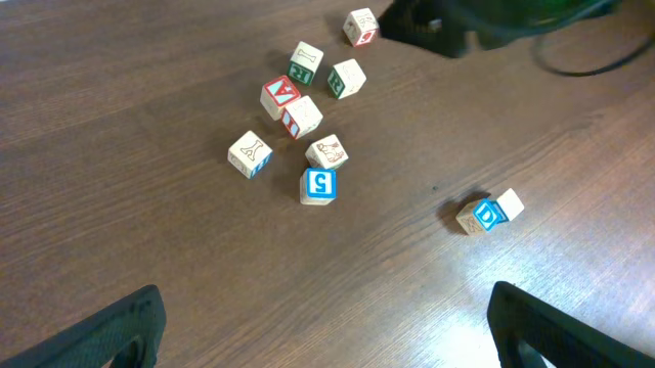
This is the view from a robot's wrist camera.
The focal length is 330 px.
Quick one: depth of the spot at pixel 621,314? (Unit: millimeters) Estimated at 435mm.
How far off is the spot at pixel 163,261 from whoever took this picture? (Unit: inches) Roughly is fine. 12in.
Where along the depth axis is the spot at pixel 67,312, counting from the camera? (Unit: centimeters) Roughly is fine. Roughly 27cm from the viewpoint.
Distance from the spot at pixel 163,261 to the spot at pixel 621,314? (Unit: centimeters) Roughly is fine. Looks like 56cm.
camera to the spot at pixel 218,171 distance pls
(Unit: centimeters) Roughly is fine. That's 34cm.
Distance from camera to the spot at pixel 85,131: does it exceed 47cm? no
